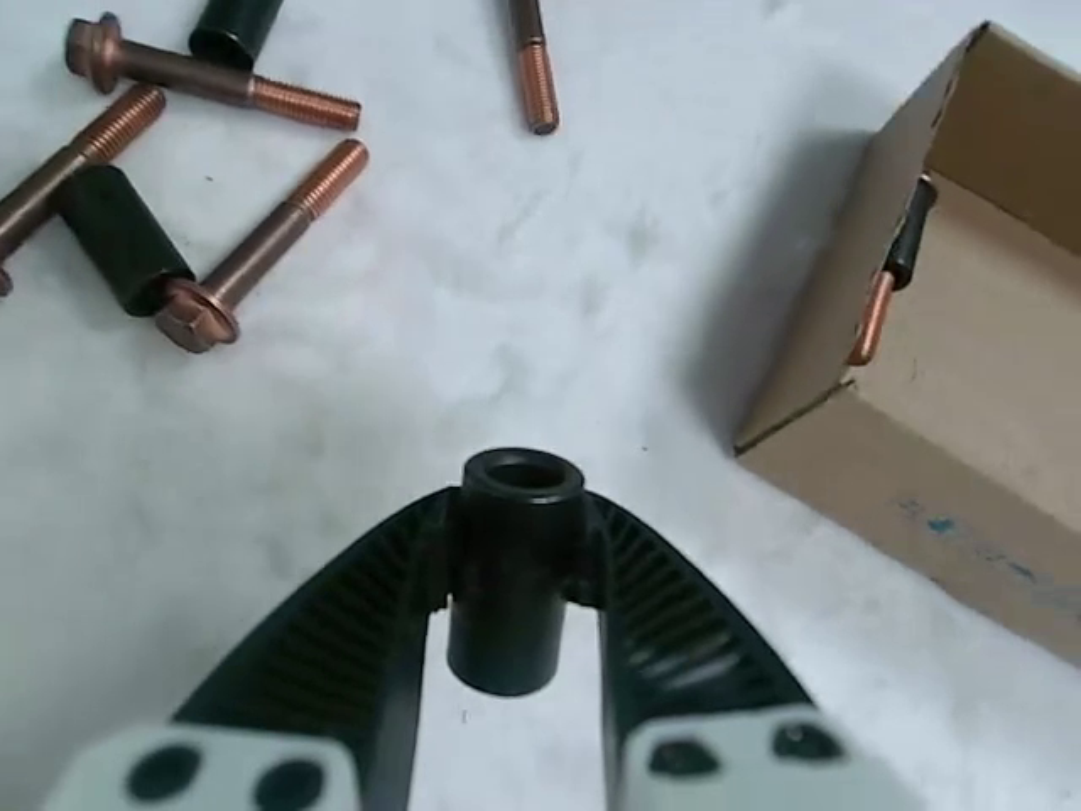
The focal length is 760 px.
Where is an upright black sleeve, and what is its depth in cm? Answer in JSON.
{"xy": [512, 576], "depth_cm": 11.8}
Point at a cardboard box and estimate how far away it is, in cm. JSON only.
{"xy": [965, 391], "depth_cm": 23.2}
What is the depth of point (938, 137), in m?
0.254
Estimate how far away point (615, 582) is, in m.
0.108
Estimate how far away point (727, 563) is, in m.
0.196
